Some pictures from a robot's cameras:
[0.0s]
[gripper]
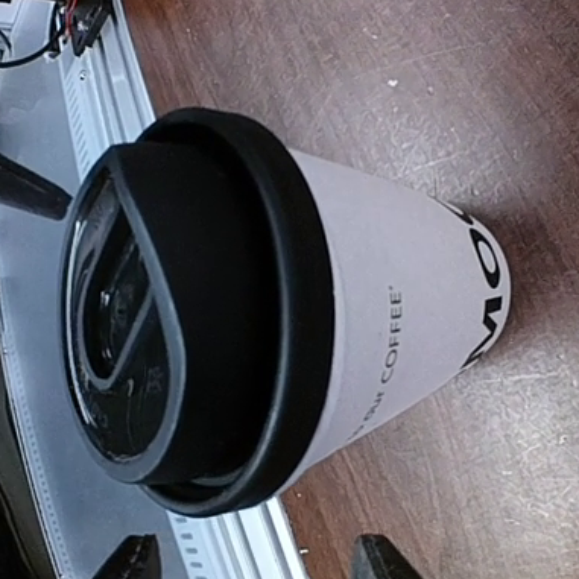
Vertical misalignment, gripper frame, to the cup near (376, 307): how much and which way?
Offset is 46mm up.
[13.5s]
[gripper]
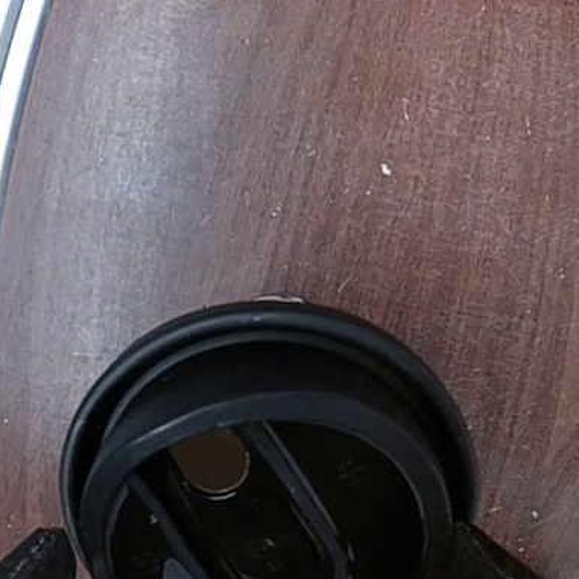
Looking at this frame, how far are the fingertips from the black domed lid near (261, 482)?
The fingertips are 18mm from the black domed lid near (261, 482).
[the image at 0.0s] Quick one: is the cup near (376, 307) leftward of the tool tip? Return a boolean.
False
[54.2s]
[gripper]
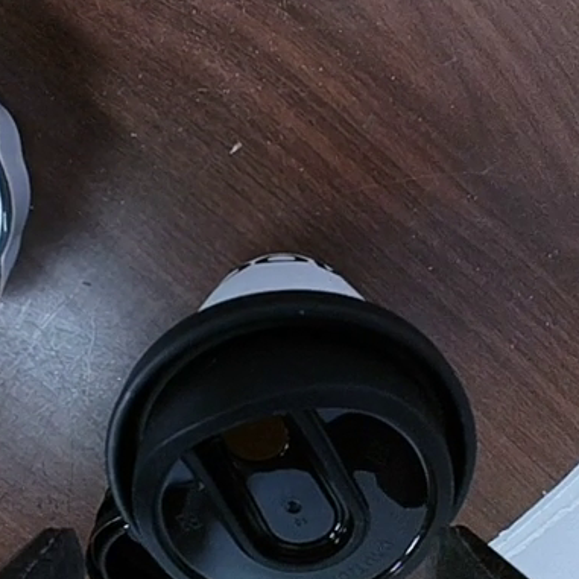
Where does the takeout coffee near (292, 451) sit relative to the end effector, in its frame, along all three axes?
Travel 8mm right, 16mm up and 16mm forward.
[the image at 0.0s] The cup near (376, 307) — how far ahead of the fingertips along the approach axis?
Around 21mm to go.
